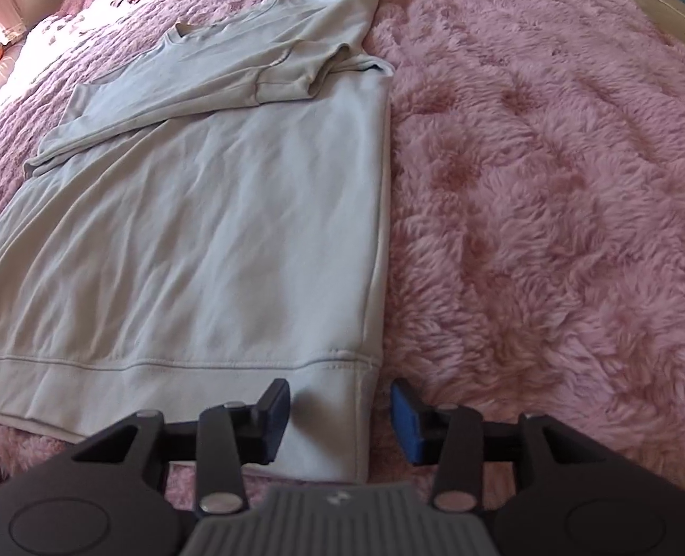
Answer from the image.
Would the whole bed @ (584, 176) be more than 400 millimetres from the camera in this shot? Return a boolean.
False

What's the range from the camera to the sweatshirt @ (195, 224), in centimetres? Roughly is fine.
26 centimetres

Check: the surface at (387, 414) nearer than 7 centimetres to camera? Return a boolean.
False

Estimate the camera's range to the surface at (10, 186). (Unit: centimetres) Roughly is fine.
41 centimetres

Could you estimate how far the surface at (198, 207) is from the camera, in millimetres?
270 millimetres

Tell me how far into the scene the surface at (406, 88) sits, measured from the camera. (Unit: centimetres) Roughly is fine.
27 centimetres

